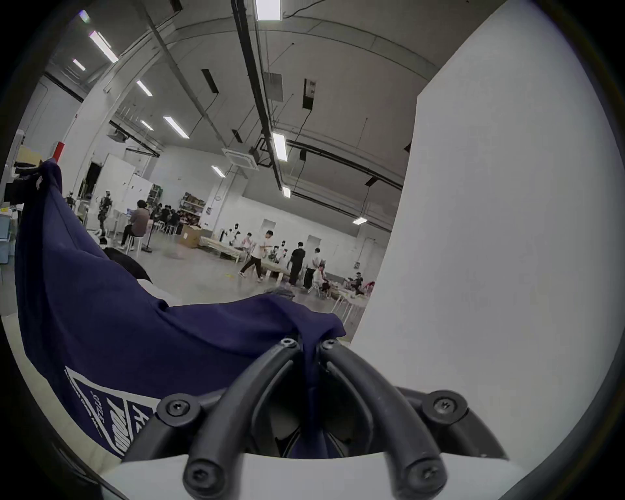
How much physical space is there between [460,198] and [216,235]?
317.40 inches

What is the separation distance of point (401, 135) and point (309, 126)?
9.200ft

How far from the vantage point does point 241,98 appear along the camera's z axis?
14.070 ft

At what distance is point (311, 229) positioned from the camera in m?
7.64

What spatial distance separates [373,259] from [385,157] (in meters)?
4.30

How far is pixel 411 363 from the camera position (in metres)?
0.50

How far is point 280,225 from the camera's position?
745.8cm

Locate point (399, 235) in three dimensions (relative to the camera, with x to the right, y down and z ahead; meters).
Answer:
(0.475, -0.085, 0.943)

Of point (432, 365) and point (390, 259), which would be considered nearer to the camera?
point (432, 365)

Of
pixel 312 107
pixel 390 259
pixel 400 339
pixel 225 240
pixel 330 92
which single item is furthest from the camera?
pixel 225 240

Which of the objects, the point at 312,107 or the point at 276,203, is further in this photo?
the point at 276,203

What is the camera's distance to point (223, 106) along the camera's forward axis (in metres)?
4.73

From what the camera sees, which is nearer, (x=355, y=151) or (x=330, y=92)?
(x=330, y=92)

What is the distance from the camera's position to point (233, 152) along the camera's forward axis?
447.3 centimetres

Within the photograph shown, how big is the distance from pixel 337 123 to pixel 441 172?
5148 millimetres

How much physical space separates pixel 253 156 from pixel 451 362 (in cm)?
573.0

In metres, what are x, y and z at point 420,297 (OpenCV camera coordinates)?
(0.408, 0.175, 0.612)

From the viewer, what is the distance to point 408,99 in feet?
9.60

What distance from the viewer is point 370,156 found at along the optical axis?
5.35 metres

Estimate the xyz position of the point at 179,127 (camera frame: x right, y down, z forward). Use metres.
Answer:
(-3.928, -3.615, 3.704)

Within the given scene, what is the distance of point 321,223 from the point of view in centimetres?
773.2

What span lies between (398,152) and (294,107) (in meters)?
3.46

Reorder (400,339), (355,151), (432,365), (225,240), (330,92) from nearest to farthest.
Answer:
(432,365) → (400,339) → (330,92) → (355,151) → (225,240)
